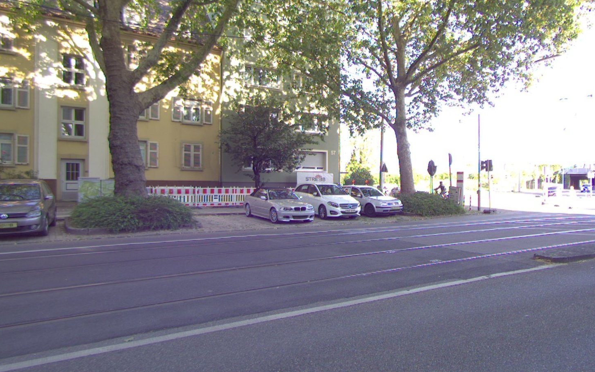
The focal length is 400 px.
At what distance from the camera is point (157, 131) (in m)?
26.4

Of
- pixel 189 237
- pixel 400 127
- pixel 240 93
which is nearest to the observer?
pixel 189 237

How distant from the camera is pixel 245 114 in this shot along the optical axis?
25.2 metres

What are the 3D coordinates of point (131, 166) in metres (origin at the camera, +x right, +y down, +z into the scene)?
(-5.78, -0.64, 14.47)

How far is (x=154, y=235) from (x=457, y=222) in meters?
9.93

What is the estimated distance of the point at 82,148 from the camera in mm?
24221

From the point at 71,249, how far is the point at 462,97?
23.6m

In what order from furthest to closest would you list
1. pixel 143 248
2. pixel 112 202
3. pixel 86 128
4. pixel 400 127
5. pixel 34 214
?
pixel 86 128 > pixel 400 127 > pixel 112 202 > pixel 34 214 > pixel 143 248

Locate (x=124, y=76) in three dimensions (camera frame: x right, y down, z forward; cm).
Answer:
(-600, -369, 1442)

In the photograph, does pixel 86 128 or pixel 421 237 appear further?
pixel 86 128

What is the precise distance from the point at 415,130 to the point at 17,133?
914 inches

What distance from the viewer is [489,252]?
7950mm

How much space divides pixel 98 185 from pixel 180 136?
36.6 ft

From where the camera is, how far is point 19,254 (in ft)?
26.6

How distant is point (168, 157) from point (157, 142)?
1.17 metres

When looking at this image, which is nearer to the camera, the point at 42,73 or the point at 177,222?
the point at 177,222

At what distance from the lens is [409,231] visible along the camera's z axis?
11.6 m

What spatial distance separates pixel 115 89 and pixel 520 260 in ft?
43.8

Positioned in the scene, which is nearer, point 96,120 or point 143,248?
point 143,248

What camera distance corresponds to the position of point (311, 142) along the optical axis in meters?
31.5

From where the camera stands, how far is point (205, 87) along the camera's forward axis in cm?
2789

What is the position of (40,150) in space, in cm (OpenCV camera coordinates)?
(-1418, -186, 2319)

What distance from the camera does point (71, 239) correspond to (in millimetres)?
10548
